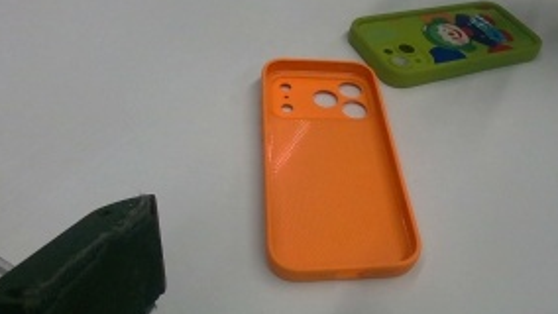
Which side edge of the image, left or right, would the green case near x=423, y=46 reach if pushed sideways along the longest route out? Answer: left
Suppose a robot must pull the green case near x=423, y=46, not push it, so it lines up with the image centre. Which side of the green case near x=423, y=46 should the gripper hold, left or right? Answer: left
